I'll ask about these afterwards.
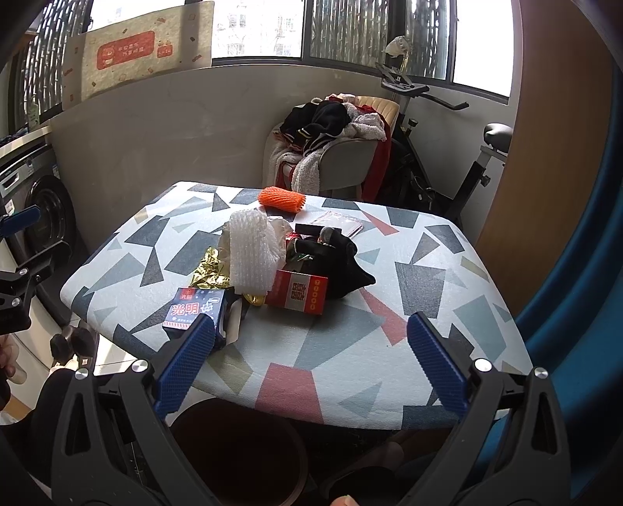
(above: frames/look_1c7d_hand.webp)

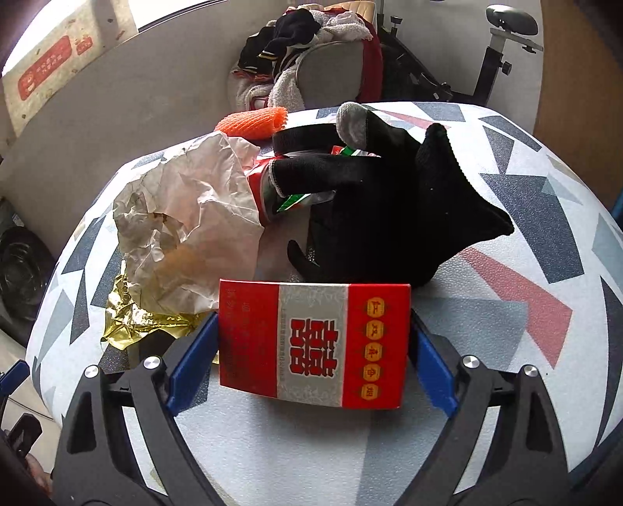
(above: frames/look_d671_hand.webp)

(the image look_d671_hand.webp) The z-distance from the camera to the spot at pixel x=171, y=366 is 6.8 cm.
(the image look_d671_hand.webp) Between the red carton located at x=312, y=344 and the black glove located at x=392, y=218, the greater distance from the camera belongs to the black glove.
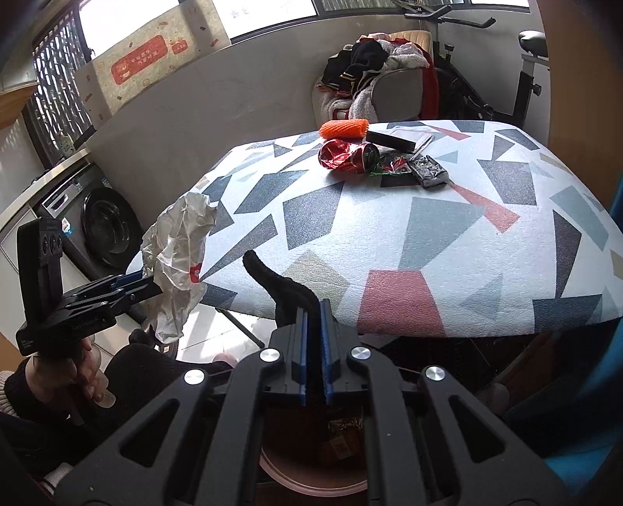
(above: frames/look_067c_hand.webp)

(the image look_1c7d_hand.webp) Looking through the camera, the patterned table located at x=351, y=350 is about 30.9 cm away.
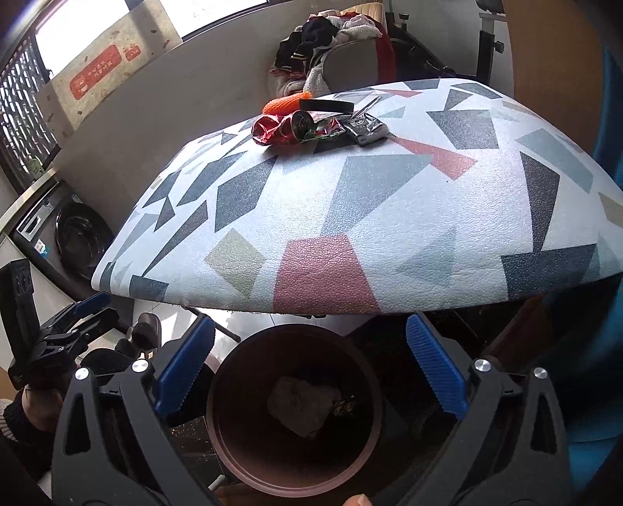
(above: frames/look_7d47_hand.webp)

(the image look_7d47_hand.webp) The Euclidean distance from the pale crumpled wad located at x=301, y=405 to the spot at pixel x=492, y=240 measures 41.4 cm.
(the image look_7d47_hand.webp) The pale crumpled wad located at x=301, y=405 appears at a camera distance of 38.4 cm.
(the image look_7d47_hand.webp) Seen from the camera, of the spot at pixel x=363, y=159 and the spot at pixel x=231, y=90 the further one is the spot at pixel x=231, y=90.
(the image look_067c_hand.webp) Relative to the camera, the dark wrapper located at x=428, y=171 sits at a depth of 32.0 cm.
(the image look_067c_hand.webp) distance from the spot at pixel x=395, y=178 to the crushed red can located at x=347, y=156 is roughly 9.0 cm
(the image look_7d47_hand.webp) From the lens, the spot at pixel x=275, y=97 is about 109.1 cm away.
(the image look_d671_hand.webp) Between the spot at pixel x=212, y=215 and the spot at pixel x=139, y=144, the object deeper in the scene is the spot at pixel x=139, y=144.
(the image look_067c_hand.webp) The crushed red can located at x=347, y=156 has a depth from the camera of 38.6 cm.
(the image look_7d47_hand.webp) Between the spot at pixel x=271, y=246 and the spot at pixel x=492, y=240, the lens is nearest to the spot at pixel x=492, y=240.
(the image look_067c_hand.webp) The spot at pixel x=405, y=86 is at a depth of 77.1 cm.
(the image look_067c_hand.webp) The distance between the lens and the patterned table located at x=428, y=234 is 25.9 cm.
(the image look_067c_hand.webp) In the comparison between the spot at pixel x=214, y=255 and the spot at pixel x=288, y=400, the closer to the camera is the spot at pixel x=288, y=400.
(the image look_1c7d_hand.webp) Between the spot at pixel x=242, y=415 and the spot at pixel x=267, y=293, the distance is 28.4 cm.
